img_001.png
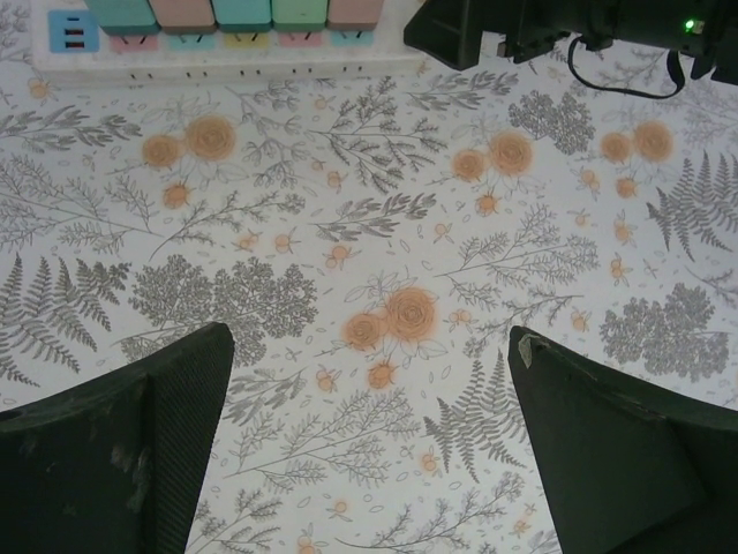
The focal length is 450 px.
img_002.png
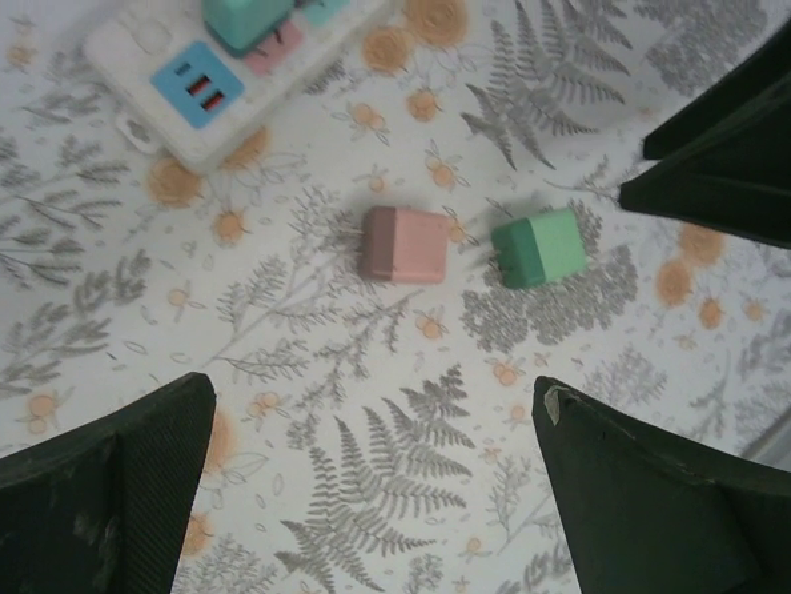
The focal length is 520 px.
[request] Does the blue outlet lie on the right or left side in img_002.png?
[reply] left
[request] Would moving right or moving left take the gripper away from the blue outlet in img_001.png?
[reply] right
